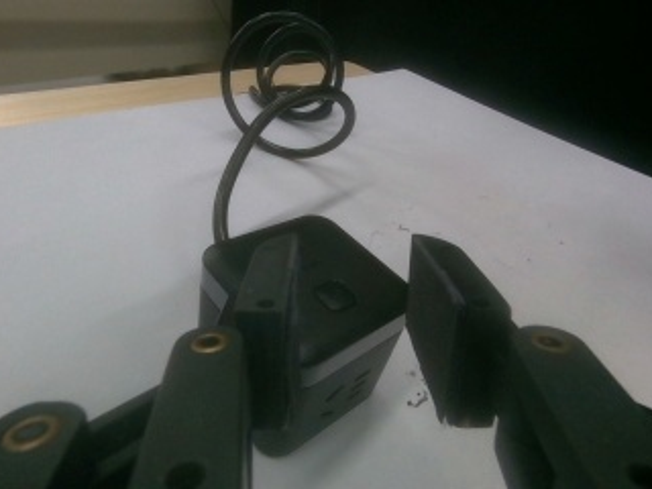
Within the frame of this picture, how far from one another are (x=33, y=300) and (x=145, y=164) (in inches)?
5.05

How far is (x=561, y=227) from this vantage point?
34.7cm

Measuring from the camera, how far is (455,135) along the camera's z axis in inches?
17.70

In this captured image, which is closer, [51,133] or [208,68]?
[51,133]

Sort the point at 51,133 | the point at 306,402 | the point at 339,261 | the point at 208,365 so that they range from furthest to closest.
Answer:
the point at 51,133
the point at 339,261
the point at 306,402
the point at 208,365

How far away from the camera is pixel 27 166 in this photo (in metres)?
0.260

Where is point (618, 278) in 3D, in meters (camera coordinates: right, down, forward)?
(0.201, 0.023, 0.308)

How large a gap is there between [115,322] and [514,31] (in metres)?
0.820

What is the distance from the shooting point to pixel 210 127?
0.349 metres

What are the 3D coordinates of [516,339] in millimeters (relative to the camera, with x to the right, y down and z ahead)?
(30, 15, 71)

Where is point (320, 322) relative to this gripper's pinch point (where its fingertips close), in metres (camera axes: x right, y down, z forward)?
(-0.008, 0.017, 0.024)

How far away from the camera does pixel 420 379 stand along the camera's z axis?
0.203 metres

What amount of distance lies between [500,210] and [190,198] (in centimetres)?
23.2

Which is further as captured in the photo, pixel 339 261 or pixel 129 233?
pixel 129 233

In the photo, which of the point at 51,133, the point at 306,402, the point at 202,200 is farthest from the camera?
the point at 51,133

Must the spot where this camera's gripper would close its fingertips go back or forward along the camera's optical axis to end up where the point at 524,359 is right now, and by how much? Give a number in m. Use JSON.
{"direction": "back", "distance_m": 0.048}

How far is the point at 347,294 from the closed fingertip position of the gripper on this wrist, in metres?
0.038

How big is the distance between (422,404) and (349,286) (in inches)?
2.94

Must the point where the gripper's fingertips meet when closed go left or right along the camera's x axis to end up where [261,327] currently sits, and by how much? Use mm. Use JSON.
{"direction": "left", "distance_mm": 17}

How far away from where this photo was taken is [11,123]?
0.332 m

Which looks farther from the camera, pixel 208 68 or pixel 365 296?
pixel 208 68

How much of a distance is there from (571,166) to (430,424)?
37.2 cm

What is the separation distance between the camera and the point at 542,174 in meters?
0.420

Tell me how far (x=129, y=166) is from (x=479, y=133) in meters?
0.352

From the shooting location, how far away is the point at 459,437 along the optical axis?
18.4cm

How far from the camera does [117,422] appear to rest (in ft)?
0.206

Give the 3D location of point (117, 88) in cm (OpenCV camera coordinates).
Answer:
(-20.0, -14.9, 41.5)
